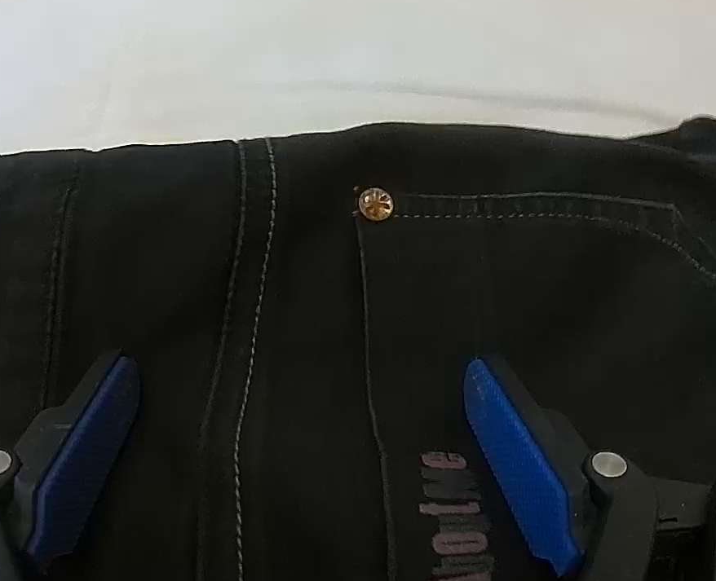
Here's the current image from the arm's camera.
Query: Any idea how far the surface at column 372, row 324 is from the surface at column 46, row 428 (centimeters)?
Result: about 8.9 cm
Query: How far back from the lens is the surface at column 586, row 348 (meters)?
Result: about 0.144 m
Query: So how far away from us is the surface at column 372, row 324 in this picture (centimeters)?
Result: about 14.2 cm
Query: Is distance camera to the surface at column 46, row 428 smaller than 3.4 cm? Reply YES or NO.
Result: NO
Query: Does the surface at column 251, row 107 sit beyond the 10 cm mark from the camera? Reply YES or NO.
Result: YES
